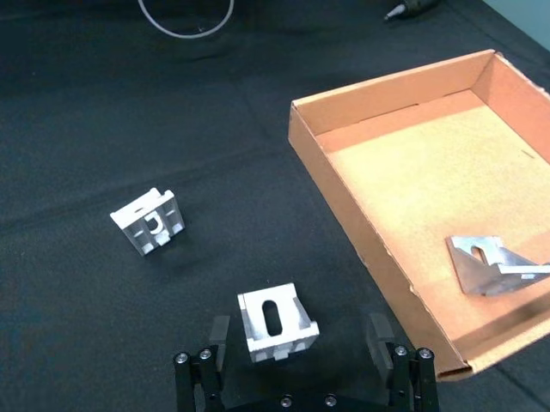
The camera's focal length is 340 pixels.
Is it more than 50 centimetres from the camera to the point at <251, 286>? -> No.
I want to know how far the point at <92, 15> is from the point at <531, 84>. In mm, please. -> Somewhere around 431 millimetres.
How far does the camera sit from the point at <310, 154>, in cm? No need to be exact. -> That's 25 centimetres.
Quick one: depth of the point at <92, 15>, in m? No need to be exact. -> Roughly 0.36 metres from the viewpoint.
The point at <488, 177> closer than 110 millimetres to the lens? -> No.
